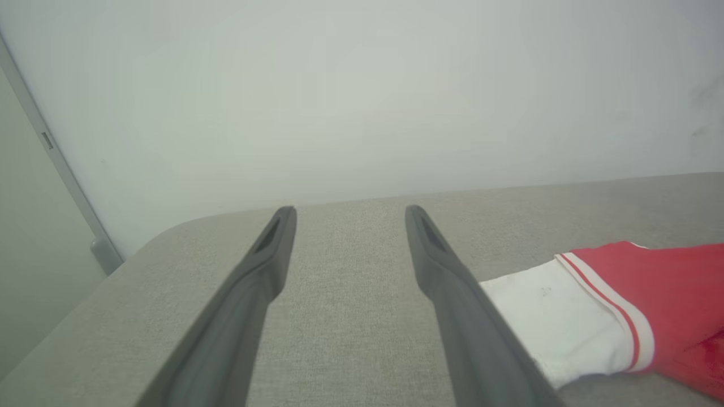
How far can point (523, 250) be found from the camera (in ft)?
1.002

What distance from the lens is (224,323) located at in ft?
0.206

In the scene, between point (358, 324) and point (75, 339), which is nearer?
point (358, 324)

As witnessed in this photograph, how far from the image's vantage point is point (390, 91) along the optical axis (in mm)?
549

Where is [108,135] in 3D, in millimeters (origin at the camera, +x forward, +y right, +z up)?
(598, -559, 131)

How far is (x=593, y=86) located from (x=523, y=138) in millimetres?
160

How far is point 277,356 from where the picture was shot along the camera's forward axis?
22.6 cm

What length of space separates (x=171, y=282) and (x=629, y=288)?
1.524 feet

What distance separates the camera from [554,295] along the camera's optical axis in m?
0.246

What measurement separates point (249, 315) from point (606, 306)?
0.268 metres

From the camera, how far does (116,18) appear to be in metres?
0.498

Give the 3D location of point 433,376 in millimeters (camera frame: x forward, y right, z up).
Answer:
(199, 54, -133)

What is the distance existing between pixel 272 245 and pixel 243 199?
63.3cm

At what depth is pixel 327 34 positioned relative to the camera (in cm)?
50.9

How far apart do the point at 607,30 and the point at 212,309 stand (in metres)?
0.739

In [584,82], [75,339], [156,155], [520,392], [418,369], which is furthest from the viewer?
[156,155]

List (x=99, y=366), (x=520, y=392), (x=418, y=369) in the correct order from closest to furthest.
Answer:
(x=520, y=392), (x=418, y=369), (x=99, y=366)

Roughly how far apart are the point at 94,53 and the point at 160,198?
328 millimetres

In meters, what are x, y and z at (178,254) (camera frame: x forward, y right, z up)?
(0.389, -0.257, -0.084)

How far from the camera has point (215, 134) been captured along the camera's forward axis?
0.594 metres

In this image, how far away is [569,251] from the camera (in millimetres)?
286

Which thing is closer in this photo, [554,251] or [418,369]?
[418,369]

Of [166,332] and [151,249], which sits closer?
[166,332]
